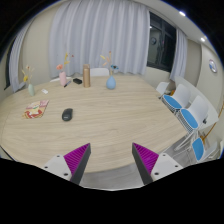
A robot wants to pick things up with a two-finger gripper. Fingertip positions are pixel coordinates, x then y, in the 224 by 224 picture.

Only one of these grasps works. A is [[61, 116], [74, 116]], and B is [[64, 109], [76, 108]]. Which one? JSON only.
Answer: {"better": "A", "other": "slips"}

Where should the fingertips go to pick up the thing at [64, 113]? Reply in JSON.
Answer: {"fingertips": [[60, 116], [74, 115]]}

